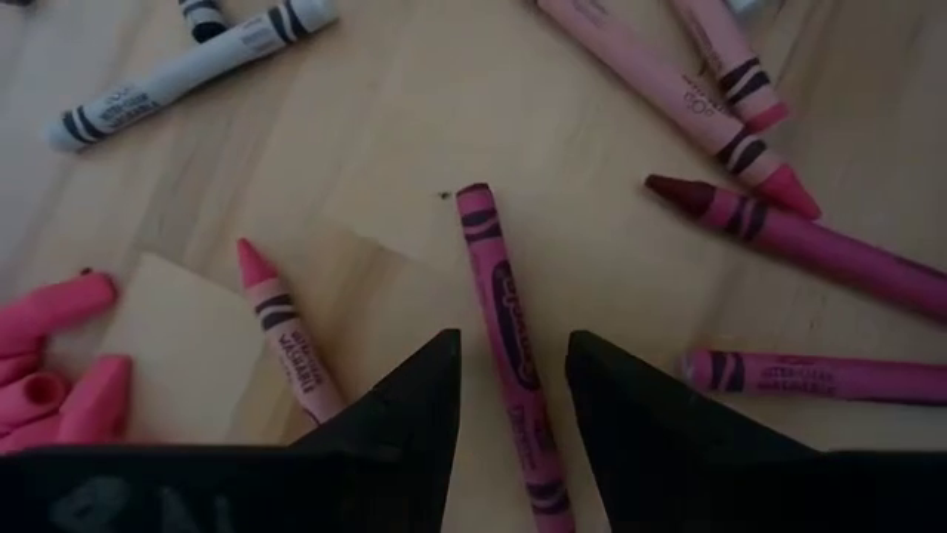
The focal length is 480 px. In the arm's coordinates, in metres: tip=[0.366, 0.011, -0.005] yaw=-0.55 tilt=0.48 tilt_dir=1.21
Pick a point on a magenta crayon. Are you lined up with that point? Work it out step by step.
Magenta crayon: at (500, 310)
Where the gripper would land: (520, 354)
Offset right in the image ≈ -0.004 m
Offset up in the image ≈ 0.010 m
Image right, in the arm's axes = (cos(yaw), sin(yaw)) = (cos(-0.55), sin(-0.55)) = (0.853, -0.523)
Image up, in the arm's axes = (-sin(yaw), cos(yaw)) = (0.523, 0.853)
Move = offset right × image right + offset up × image up = -0.004 × (0.853, -0.523) + 0.010 × (0.523, 0.853) = (0.002, 0.011) m
New position = tip + move = (0.366, 0.011) + (0.002, 0.011) = (0.368, 0.022) m
Length of the move = √(0.002² + 0.011²) = 0.011 m
Lined up (within 0.02 m)? 0.011 < 0.02, so yes
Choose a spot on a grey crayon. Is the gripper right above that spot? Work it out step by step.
Grey crayon: at (194, 67)
Where the gripper would land: (520, 354)
Offset right in the image ≈ -0.079 m
Offset up in the image ≈ 0.070 m
Image right, in the arm's axes = (cos(yaw), sin(yaw)) = (cos(-0.55), sin(-0.55)) = (0.853, -0.523)
Image up, in the arm's axes = (-sin(yaw), cos(yaw)) = (0.523, 0.853)
Move = offset right × image right + offset up × image up = -0.079 × (0.853, -0.523) + 0.070 × (0.523, 0.853) = (-0.031, 0.101) m
New position = tip + move = (0.366, 0.011) + (-0.031, 0.101) = (0.335, 0.112) m
Length of the move = √((-0.031)² + 0.101²) = 0.106 m
Lined up (within 0.02 m)? 0.106 ≥ 0.02, so no
